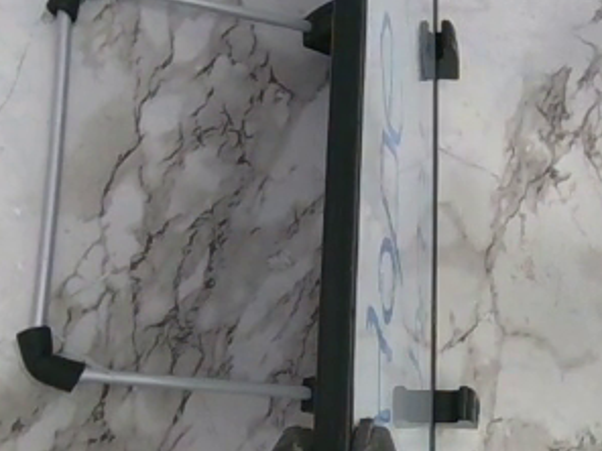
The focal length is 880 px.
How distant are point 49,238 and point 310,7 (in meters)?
0.160

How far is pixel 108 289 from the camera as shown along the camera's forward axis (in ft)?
1.042

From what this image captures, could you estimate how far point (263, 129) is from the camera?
0.368 m

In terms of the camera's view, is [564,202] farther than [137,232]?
Yes

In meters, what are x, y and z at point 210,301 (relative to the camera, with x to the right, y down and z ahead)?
(-0.033, 0.029, 0.332)

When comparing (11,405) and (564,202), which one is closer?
(11,405)

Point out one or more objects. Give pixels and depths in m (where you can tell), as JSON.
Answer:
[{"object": "wire stand", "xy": [51, 185]}, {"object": "whiteboard", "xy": [348, 143], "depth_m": 0.143}]

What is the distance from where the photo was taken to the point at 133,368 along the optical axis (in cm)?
31.2

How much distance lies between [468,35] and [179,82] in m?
0.154

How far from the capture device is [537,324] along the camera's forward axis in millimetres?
396

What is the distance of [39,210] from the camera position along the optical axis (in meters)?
0.318

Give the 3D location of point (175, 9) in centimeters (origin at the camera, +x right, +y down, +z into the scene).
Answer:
(-4.9, -8.5, 36.9)

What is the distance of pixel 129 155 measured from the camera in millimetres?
339

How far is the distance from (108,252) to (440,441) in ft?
0.493

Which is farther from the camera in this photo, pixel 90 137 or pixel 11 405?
pixel 90 137

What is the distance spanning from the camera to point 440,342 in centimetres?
37.0

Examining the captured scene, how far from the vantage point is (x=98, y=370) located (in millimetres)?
299
